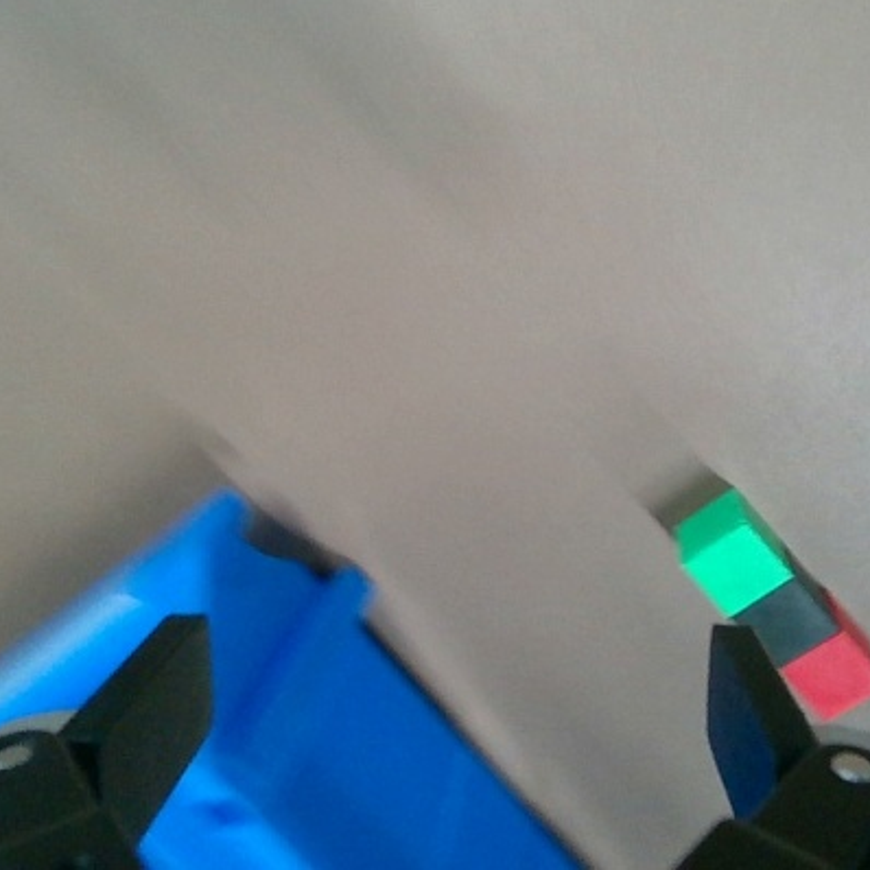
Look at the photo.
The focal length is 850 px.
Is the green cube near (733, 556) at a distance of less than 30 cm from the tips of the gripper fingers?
Yep.
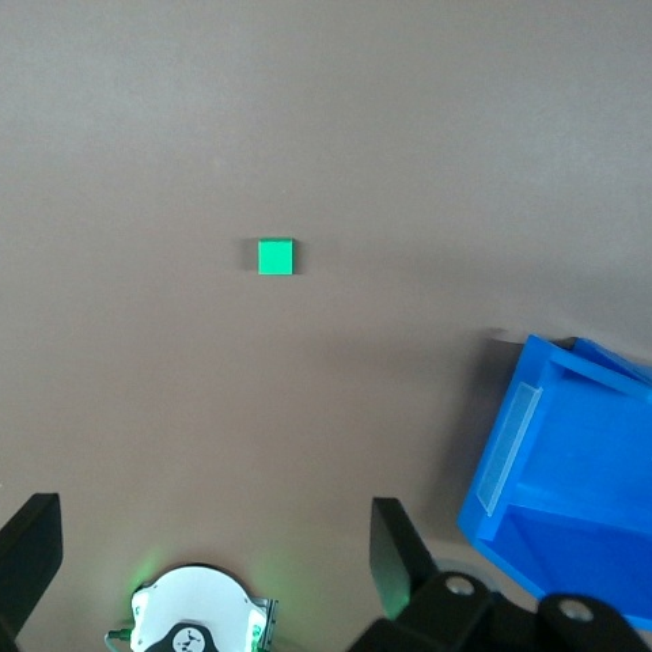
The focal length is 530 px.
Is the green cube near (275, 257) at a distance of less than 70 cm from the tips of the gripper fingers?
Yep.
